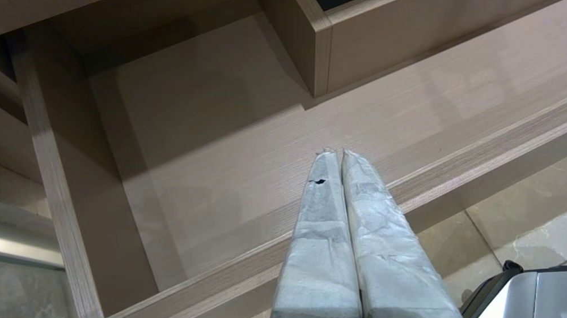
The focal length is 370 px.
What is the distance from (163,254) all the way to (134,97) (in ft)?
0.677

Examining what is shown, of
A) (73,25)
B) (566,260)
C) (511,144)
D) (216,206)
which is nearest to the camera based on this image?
(511,144)

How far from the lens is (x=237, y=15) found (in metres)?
0.519

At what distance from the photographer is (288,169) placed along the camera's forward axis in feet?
1.415

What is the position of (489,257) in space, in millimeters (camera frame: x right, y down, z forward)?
(370, 177, 615)

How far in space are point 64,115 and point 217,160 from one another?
158mm

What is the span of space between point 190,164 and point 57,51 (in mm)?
191

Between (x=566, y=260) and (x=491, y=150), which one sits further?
(x=566, y=260)

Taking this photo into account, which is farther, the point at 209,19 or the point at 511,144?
the point at 209,19

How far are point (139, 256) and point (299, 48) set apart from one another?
287mm

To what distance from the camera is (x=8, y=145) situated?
395 mm

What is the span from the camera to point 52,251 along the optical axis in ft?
1.575

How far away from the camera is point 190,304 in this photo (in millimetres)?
189

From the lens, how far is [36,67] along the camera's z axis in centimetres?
35.6

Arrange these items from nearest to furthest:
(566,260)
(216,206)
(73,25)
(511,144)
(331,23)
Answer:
(511,144)
(331,23)
(216,206)
(73,25)
(566,260)

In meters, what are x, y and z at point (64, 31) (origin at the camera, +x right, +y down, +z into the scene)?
(-0.264, -0.154, 0.469)

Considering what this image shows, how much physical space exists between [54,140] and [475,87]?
0.472m

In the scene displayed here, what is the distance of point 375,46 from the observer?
1.373ft

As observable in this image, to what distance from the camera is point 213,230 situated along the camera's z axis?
40.7 cm

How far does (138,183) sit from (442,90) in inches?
15.43

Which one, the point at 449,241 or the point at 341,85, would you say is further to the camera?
the point at 449,241

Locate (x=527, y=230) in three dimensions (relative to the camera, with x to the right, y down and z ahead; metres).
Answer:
(0.448, 0.132, 0.628)

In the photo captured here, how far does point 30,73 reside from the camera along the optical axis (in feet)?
1.154
